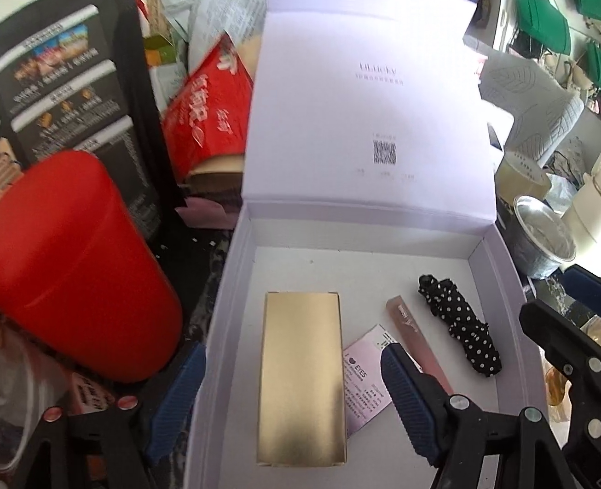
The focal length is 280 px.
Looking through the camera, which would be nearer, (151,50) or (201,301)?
(201,301)

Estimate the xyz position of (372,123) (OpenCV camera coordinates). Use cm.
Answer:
(6.0, -10.2, 21.6)

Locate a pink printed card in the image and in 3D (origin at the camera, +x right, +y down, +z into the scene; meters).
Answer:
[365,394], at (0.043, 0.095, 0.160)

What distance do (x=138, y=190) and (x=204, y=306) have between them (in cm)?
11.3

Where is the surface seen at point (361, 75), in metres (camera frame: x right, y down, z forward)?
(0.056, -0.153, 0.219)

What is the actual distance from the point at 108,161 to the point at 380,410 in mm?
260

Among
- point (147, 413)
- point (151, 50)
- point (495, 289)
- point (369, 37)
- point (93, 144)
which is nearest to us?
point (147, 413)

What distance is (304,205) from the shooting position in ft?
0.717

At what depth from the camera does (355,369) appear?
170 mm

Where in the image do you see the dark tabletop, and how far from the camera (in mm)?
(195, 252), 259 mm

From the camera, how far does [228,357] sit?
0.563ft

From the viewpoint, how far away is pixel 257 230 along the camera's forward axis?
0.786 feet

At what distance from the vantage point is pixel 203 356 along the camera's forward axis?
0.104 m

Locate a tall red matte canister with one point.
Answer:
(71, 266)

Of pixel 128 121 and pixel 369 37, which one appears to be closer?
pixel 128 121

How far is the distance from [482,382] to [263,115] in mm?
282

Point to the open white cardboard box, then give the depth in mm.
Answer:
[227, 326], 170 mm

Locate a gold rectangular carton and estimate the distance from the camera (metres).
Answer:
[301, 380], 0.132 metres

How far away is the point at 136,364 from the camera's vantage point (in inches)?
6.14

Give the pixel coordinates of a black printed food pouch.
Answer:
[61,95]

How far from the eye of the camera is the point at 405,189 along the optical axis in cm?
21.4

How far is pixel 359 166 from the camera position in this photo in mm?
215

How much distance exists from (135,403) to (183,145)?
22.1cm
